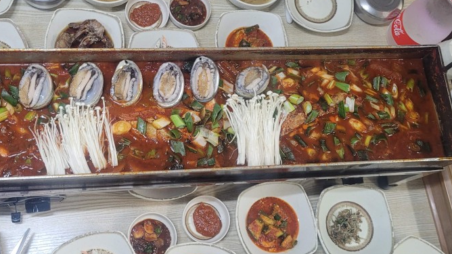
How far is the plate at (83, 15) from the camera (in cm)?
100.4
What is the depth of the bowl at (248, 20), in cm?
105.0
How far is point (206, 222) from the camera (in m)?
0.929
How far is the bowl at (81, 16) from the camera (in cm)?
100.4
